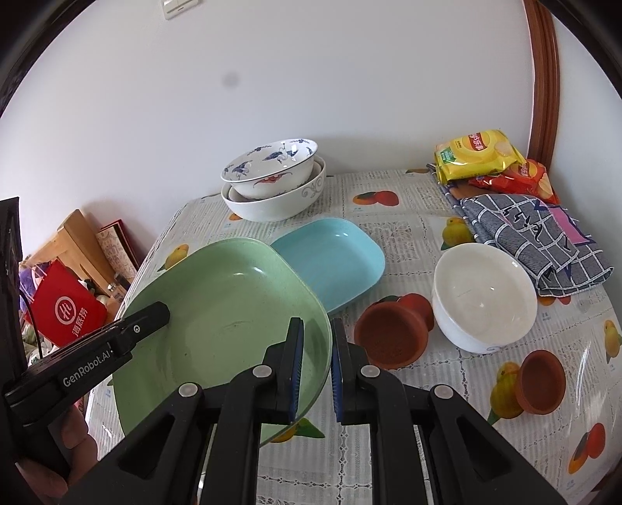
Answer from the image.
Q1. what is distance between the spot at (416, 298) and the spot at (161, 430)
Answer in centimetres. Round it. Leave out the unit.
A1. 27

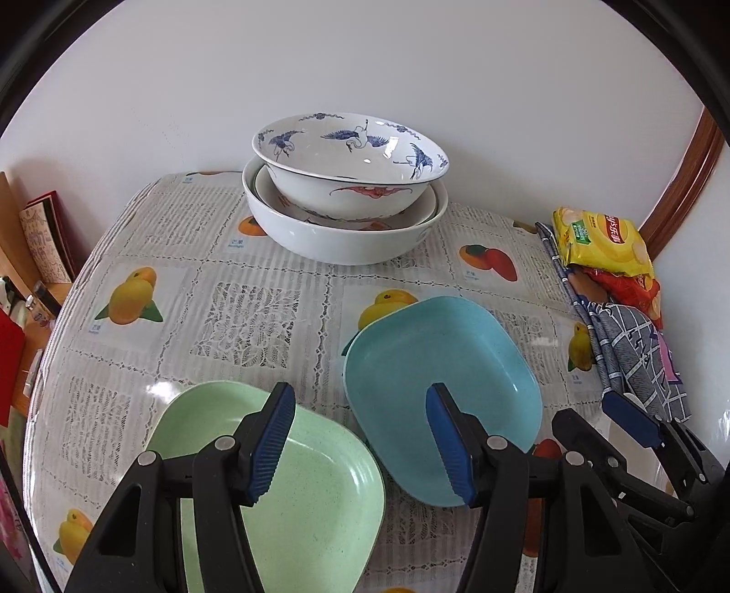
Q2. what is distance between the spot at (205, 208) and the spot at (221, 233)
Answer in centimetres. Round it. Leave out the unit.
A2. 6

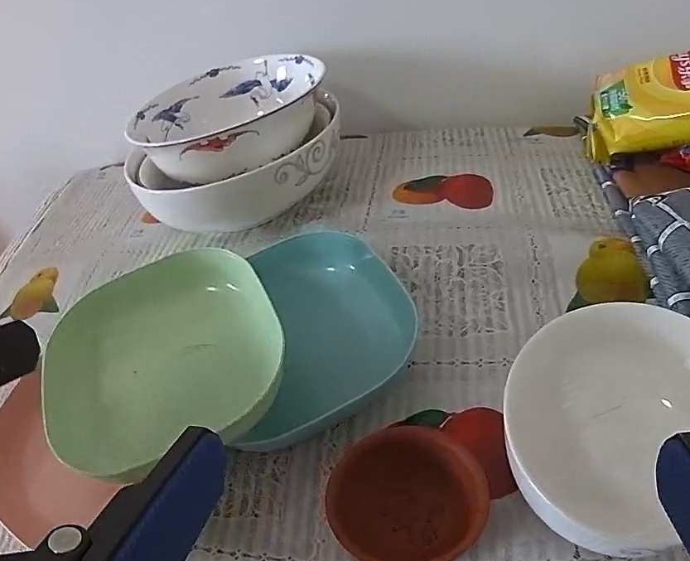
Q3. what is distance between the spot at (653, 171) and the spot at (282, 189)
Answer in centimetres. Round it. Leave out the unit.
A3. 32

